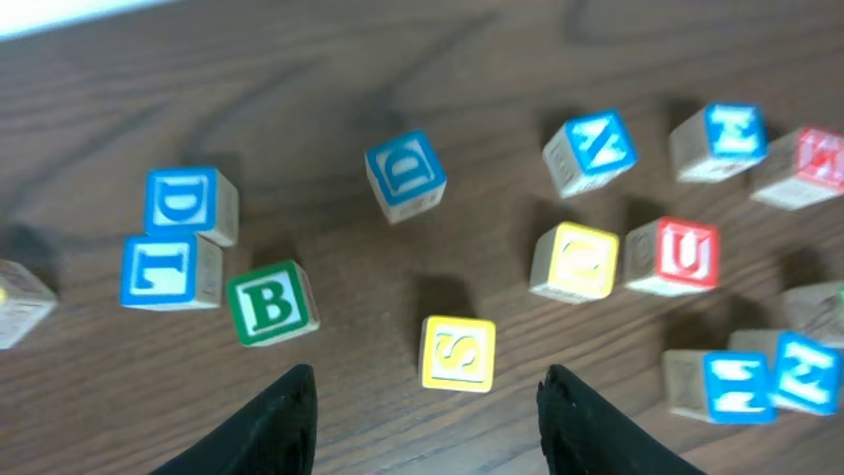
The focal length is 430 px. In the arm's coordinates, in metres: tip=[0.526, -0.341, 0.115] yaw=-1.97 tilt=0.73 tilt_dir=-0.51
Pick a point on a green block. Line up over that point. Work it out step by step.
Green block: pixel (271, 301)
Where the gripper would land: (398, 369)
Gap right in the image ≈ -0.056 m
Gap up in the image ≈ 0.029 m
Image right, in the arm's axes = (cos(yaw), sin(yaw)) = (cos(-1.97), sin(-1.97)) = (-0.389, -0.921)
Image up, in the arm's axes = (-sin(yaw), cos(yaw)) = (0.921, -0.389)
Move = gap right · image right + gap up · image up = -0.056 · (-0.389, -0.921) + 0.029 · (0.921, -0.389) = (0.048, 0.040) m
Target = tip + move = (0.526, -0.341) + (0.048, 0.040) = (0.574, -0.301) m
Distance to move = √(0.048² + 0.040²) = 0.062 m
Lined up before the move (within 0.02 m)? 0.062 ≥ 0.02, so no
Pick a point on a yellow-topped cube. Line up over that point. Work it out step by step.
Yellow-topped cube: pixel (458, 338)
Where the gripper would land: (398, 369)
Gap right in the image ≈ 0.025 m
Gap up in the image ≈ 0.014 m
Image right, in the arm's axes = (cos(yaw), sin(yaw)) = (cos(-1.97), sin(-1.97)) = (-0.389, -0.921)
Image up, in the arm's axes = (-sin(yaw), cos(yaw)) = (0.921, -0.389)
Move = gap right · image right + gap up · image up = 0.025 · (-0.389, -0.921) + 0.014 · (0.921, -0.389) = (0.003, -0.028) m
Target = tip + move = (0.526, -0.341) + (0.003, -0.028) = (0.529, -0.369) m
Distance to move = √(0.003² + (-0.028)²) = 0.028 m
Lined up before the move (within 0.02 m)? 0.028 ≥ 0.02, so no
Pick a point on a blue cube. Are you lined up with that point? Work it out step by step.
Blue cube: pixel (405, 173)
Where the gripper would land: (398, 369)
Gap right in the image ≈ 0.000 m
Gap up in the image ≈ 0.089 m
Image right, in the arm's axes = (cos(yaw), sin(yaw)) = (cos(-1.97), sin(-1.97)) = (-0.389, -0.921)
Image up, in the arm's axes = (-sin(yaw), cos(yaw)) = (0.921, -0.389)
Move = gap right · image right + gap up · image up = 0.000 · (-0.389, -0.921) + 0.089 · (0.921, -0.389) = (0.082, -0.035) m
Target = tip + move = (0.526, -0.341) + (0.082, -0.035) = (0.608, -0.376) m
Distance to move = √(0.082² + (-0.035)²) = 0.089 m
Lined up (within 0.02 m)? 0.089 ≥ 0.02, so no
